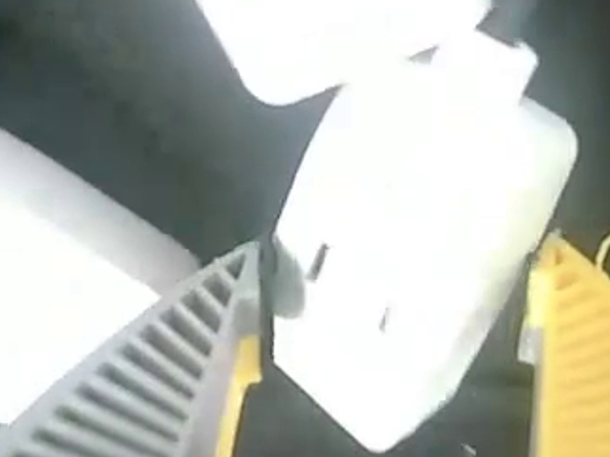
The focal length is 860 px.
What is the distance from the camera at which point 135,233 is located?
128 millimetres

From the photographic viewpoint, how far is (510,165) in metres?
0.115

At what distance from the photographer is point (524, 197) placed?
11.6 centimetres

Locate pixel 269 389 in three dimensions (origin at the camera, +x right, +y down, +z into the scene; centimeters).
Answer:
(-0.6, 2.7, 15.2)

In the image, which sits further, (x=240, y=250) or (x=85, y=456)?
(x=240, y=250)

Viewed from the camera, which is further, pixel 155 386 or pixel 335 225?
pixel 335 225

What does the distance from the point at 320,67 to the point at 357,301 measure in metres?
0.035

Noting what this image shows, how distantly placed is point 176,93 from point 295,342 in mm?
41

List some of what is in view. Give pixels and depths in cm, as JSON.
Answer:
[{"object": "white socket block", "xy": [435, 218], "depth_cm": 11.9}]

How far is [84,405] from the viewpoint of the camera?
9.7 centimetres

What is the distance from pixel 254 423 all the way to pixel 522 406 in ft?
0.154

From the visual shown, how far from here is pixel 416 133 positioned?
0.383ft

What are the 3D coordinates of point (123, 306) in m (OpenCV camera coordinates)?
(-0.025, 0.011, 0.125)

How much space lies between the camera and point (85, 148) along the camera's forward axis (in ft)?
0.418

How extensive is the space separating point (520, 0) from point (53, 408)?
0.245 feet

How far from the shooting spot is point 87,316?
0.411 feet

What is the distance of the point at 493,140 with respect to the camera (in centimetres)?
11.4
